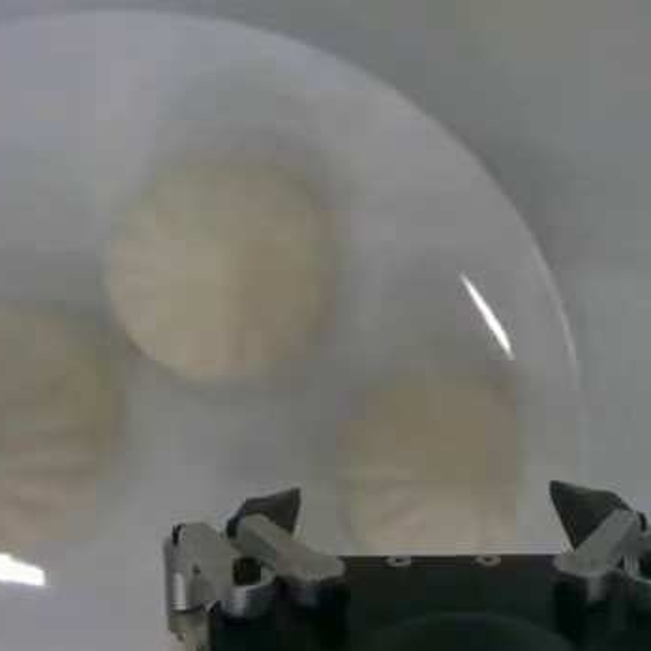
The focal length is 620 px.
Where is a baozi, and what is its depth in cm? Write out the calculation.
Position in the image: (430, 460)
Edge pixels: (340, 463), (518, 463)
Apparent span = 518 − 340 = 178 px
Physical span ≈ 8.0 cm
Depth = focal length × physical span ÷ apparent span = 620 × 8.0 ÷ 178 = 27.9 cm
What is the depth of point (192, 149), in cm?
22.7
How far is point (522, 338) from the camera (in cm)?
26.8
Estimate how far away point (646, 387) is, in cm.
31.3
